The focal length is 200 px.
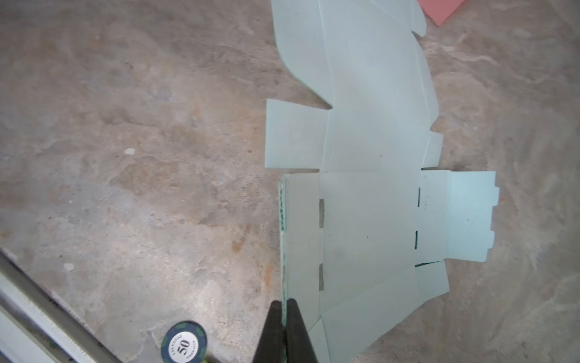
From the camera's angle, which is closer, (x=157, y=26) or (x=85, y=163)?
(x=85, y=163)

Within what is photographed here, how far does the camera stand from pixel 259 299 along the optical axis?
209mm

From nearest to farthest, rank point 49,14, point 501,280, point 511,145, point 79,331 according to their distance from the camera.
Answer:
1. point 79,331
2. point 49,14
3. point 501,280
4. point 511,145

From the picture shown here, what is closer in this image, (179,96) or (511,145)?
(179,96)

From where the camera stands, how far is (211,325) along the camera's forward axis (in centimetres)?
20.0

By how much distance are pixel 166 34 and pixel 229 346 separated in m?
0.309

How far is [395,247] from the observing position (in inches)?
8.14

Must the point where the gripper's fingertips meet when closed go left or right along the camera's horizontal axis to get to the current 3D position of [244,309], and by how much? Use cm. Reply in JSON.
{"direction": "left", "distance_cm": 3.3}

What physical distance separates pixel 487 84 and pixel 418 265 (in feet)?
0.843

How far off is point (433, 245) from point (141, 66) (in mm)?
370

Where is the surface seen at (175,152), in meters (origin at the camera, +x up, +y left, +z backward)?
(0.042, 0.106, -0.209)

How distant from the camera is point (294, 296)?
120 mm

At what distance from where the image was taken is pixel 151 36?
216mm

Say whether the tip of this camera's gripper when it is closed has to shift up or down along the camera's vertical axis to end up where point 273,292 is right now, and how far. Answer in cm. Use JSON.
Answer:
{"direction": "down", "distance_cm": 4.4}

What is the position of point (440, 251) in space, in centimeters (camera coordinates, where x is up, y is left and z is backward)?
(-6.2, -19.1, -24.1)

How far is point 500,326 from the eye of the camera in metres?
0.249

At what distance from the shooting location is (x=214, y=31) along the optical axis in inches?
8.96

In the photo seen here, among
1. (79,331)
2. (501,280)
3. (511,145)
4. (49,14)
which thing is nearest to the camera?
(79,331)

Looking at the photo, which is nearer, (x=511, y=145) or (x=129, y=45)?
(x=129, y=45)

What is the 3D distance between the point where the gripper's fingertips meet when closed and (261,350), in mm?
30

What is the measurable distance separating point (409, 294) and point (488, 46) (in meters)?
0.340

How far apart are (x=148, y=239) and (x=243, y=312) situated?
116 mm

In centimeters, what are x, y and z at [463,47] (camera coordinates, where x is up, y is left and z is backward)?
(19.0, -25.3, -28.1)

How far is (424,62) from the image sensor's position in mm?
262

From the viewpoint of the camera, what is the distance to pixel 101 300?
18.8 centimetres

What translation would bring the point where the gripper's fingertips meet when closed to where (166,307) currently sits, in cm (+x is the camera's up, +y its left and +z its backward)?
(-4.9, 10.6, -10.1)
